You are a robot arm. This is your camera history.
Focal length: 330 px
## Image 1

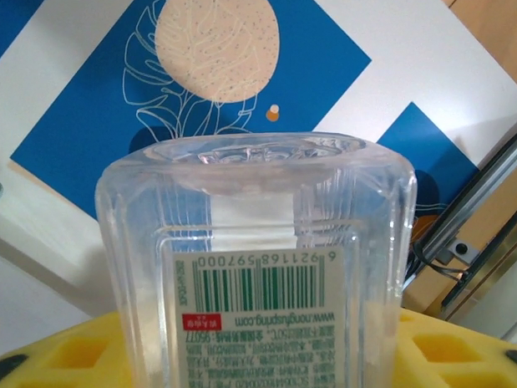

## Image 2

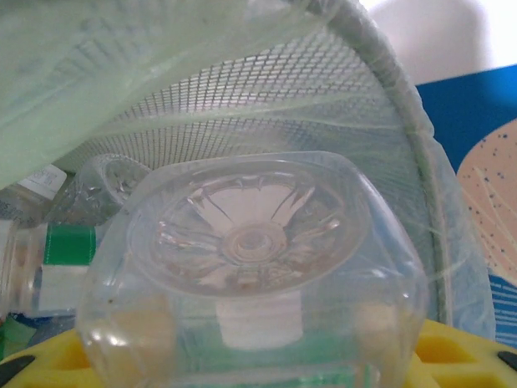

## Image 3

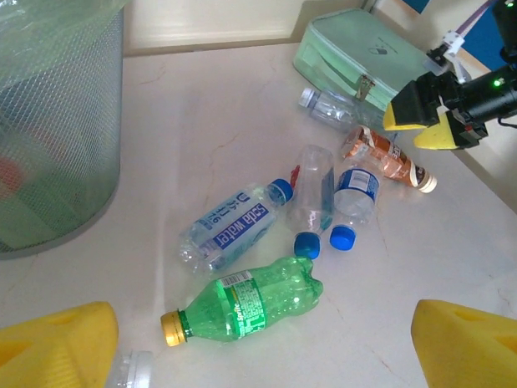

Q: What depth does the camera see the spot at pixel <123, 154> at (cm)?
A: From where the picture was taken, the spot at pixel <123, 154> is about 43.6 centimeters away.
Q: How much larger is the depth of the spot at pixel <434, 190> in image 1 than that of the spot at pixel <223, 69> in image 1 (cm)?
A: Seen from the camera, the spot at pixel <434, 190> in image 1 lies further off than the spot at pixel <223, 69> in image 1 by about 10.3 centimeters.
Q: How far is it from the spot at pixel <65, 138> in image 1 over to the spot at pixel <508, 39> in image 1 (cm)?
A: The actual distance between the spot at pixel <65, 138> in image 1 and the spot at pixel <508, 39> in image 1 is close to 93.9 centimeters.
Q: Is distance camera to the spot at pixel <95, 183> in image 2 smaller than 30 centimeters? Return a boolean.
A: True
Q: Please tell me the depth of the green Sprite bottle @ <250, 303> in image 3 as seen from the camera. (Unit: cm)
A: The green Sprite bottle @ <250, 303> in image 3 has a depth from the camera of 30.4 centimeters.
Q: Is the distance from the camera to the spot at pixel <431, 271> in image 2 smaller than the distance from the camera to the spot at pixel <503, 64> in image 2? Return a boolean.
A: True
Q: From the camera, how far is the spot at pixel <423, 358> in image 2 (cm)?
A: Looking through the camera, the spot at pixel <423, 358> in image 2 is about 6.5 centimeters away.
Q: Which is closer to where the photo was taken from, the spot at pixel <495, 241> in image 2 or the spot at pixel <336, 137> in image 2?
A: Depth-wise, of the spot at pixel <495, 241> in image 2 and the spot at pixel <336, 137> in image 2, the nearer is the spot at pixel <336, 137> in image 2.
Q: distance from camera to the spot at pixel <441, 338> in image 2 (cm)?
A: The range from the camera to the spot at pixel <441, 338> in image 2 is 6.7 centimeters.
